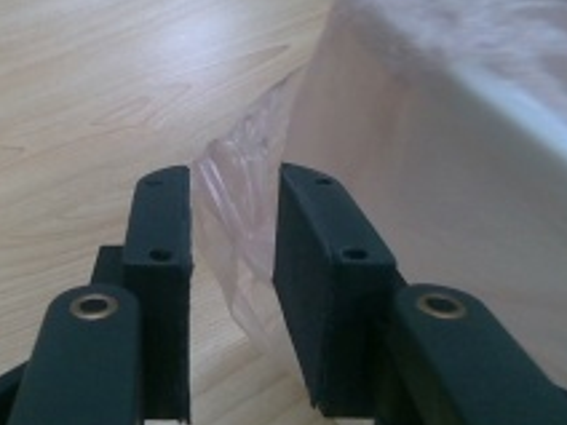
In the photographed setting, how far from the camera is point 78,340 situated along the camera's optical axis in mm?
61

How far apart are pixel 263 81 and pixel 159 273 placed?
0.881 ft

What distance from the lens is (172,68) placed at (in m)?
0.326

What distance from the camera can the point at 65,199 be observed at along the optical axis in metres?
0.256

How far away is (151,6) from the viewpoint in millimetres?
364

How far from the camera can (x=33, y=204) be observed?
0.251 metres

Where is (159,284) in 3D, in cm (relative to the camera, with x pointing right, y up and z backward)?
(-1.6, -0.9, -7.5)

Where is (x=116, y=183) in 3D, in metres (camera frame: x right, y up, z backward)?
(-0.079, 0.014, -0.267)

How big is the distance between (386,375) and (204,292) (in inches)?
6.53

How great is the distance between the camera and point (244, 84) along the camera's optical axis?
1.071ft

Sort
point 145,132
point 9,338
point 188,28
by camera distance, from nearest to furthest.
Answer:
point 9,338 → point 145,132 → point 188,28

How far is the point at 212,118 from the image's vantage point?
0.304 m

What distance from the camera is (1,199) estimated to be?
0.250 m

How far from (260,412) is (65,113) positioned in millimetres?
181

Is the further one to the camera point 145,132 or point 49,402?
point 145,132

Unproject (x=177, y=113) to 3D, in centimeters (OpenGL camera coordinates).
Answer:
(-5.7, 5.3, -30.3)

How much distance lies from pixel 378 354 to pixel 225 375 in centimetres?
14.8

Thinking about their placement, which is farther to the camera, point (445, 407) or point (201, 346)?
point (201, 346)

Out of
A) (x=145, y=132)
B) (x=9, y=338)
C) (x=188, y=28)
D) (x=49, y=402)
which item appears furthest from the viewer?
(x=188, y=28)

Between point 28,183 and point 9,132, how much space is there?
3.8 cm

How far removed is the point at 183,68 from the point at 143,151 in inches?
2.77

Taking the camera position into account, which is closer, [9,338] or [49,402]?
[49,402]

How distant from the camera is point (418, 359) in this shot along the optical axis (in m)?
0.067
